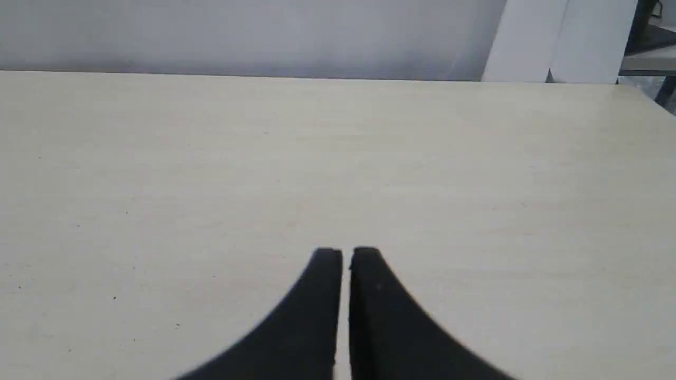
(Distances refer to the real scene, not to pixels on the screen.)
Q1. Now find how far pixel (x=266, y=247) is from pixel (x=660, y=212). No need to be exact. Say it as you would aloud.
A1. thirty-seven centimetres

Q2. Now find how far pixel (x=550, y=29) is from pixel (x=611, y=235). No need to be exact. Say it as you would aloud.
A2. thirty-seven centimetres

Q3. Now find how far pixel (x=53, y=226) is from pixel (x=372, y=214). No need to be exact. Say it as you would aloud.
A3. twenty-six centimetres

